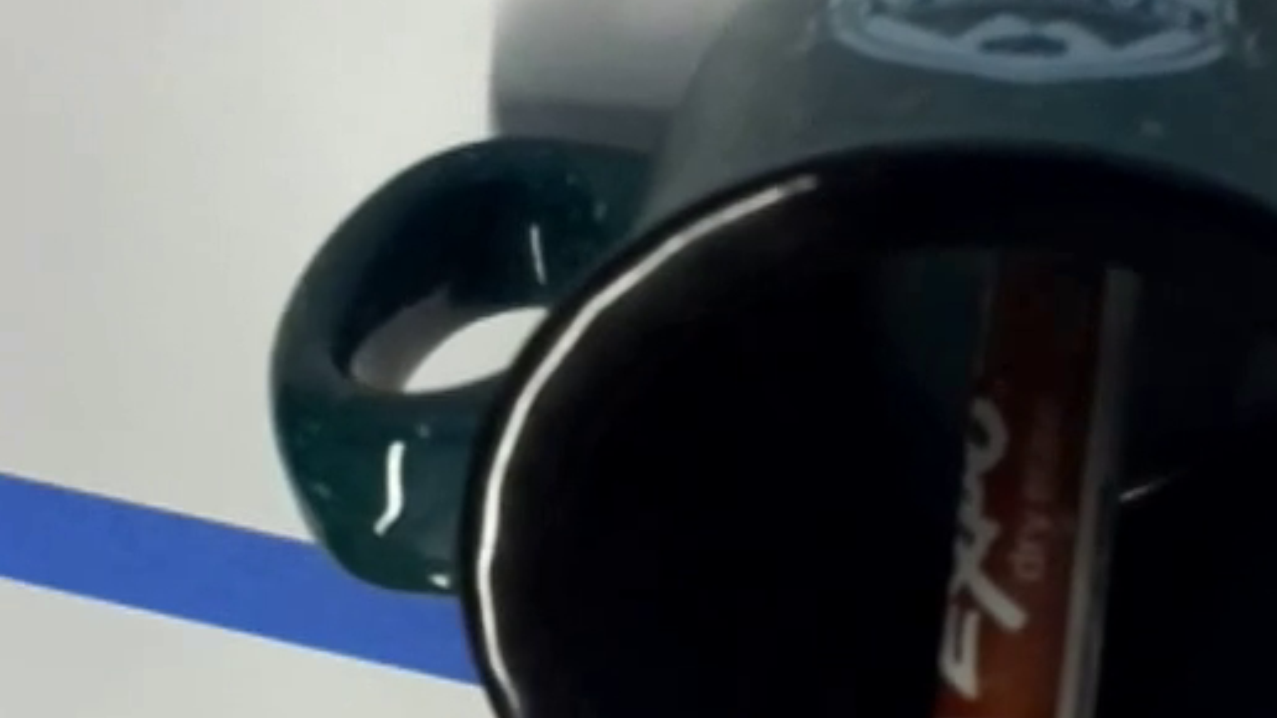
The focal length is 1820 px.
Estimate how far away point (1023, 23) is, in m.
0.163
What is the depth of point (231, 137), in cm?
25.7
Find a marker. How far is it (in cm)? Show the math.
Location: (1025, 563)
Endpoints: (940, 646), (1098, 661)
Apparent size = √((1098 − 940)² + (661 − 646)²) = 159 px
Actual size ≈ 1.6 cm
Distance from the camera = focal length × actual size / apparent size = 1820 × 1.6 / 159 = 18.3 cm
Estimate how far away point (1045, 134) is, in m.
0.142
